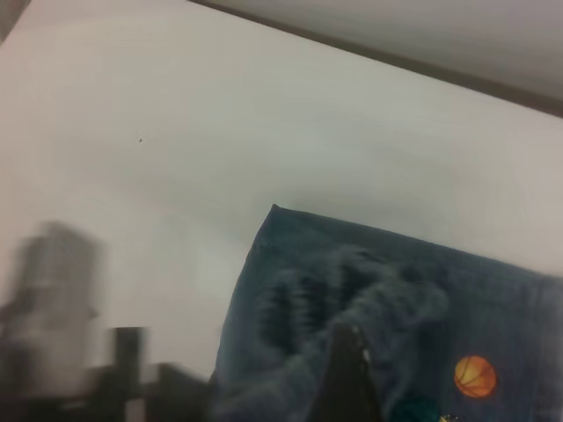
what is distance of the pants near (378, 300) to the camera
0.418m.
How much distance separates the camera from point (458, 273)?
0.409m.
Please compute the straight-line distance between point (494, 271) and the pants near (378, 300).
0.088m.
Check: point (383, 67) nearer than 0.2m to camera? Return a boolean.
False
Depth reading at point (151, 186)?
0.600m.
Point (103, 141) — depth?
0.664m.
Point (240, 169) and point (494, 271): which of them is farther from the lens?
Point (240, 169).
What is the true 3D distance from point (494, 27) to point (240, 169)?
0.265m.
